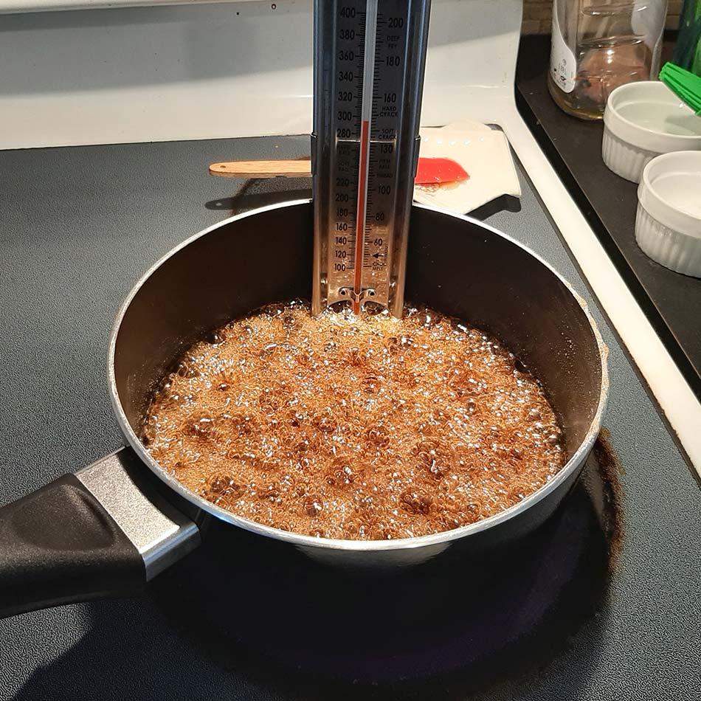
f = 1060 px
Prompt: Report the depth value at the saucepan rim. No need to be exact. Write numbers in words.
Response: Three hundred ninety-five millimetres

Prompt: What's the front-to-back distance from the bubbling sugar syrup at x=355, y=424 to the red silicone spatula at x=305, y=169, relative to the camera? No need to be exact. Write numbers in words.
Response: One hundred thirty-five millimetres

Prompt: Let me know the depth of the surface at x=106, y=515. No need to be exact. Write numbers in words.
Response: Four hundred seven millimetres

